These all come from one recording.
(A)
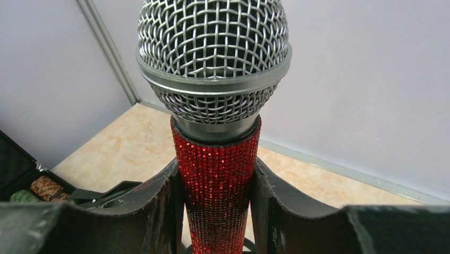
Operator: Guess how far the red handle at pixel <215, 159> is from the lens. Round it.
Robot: about 4 inches
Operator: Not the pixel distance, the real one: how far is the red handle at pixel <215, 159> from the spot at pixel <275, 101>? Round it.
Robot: about 17 inches
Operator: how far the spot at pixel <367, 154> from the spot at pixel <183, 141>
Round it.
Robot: about 19 inches
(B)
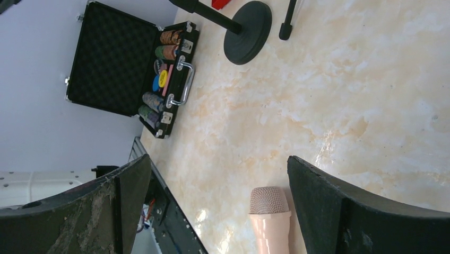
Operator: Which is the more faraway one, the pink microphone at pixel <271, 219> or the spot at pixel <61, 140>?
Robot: the spot at pixel <61, 140>
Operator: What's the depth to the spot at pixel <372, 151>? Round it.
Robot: about 8 inches
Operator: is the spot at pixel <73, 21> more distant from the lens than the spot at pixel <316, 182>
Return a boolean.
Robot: true
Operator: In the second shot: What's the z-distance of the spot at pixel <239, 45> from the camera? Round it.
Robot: about 15 inches
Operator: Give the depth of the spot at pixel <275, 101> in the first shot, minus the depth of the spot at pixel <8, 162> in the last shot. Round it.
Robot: -7 inches
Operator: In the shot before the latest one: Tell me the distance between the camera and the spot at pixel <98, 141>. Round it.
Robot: about 26 inches
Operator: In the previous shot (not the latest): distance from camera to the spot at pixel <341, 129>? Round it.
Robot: about 18 inches
